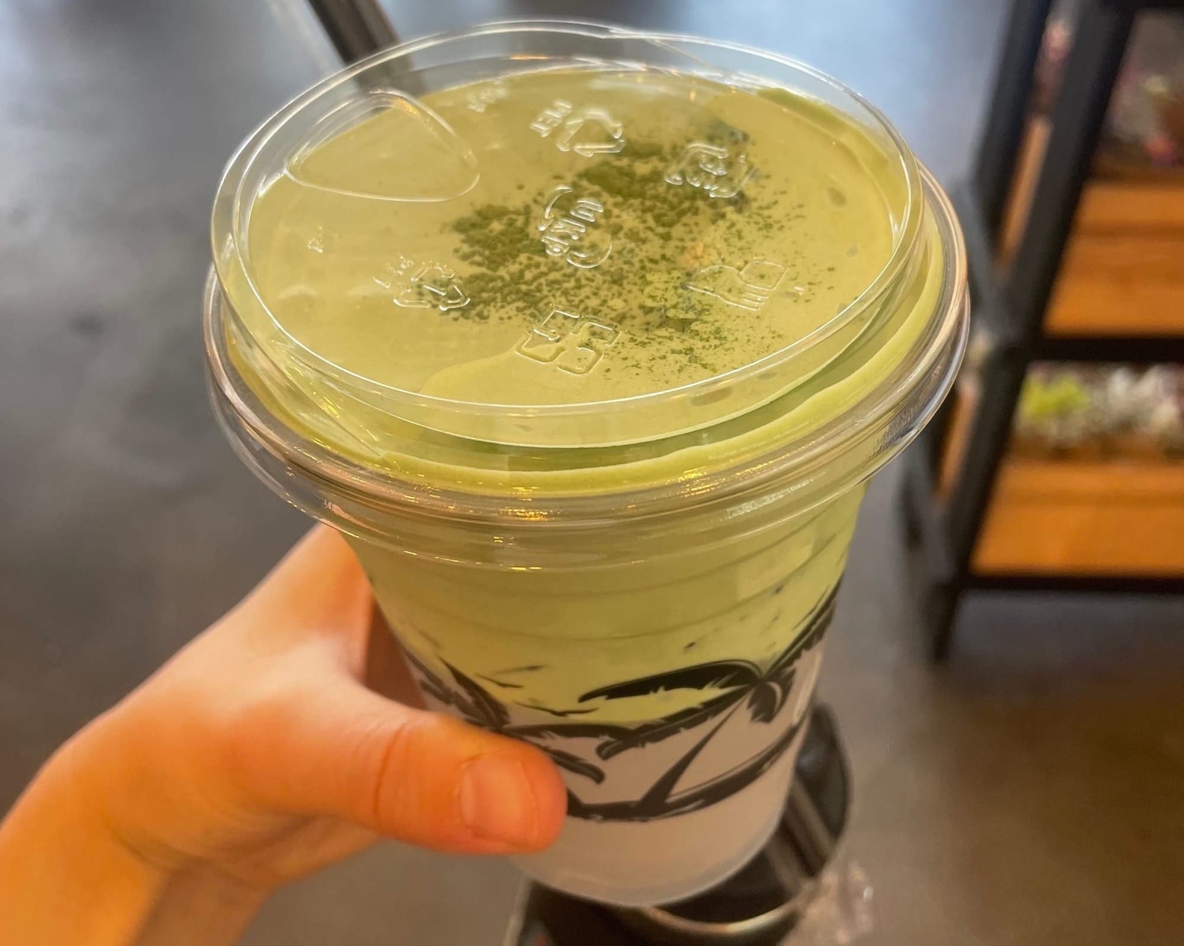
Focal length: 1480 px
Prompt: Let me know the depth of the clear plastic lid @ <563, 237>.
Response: 20.2 centimeters

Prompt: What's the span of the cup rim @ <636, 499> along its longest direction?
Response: 9.4 centimeters

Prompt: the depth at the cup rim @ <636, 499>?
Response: 17.5 centimeters

